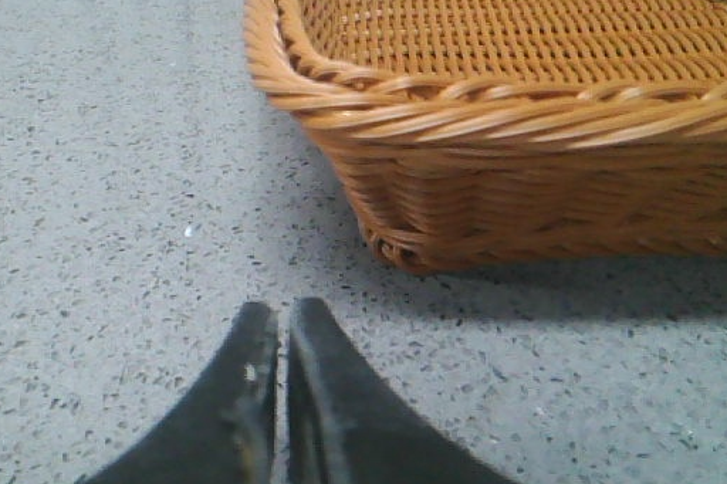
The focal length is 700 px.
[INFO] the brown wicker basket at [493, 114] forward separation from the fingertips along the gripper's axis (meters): 0.034
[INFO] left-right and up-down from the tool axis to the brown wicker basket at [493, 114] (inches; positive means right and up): (1.7, 1.4)
